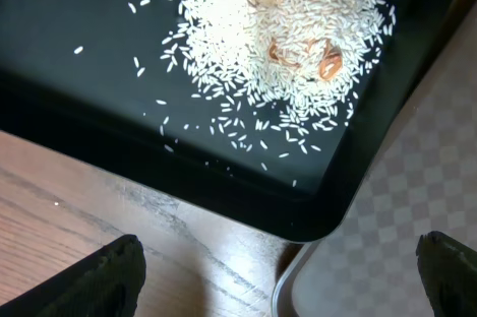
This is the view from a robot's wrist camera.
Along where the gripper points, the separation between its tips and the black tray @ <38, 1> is 14.0 cm.
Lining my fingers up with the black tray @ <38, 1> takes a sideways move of 14.4 cm left.
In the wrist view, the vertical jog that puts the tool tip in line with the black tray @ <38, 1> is 5.8 cm up.
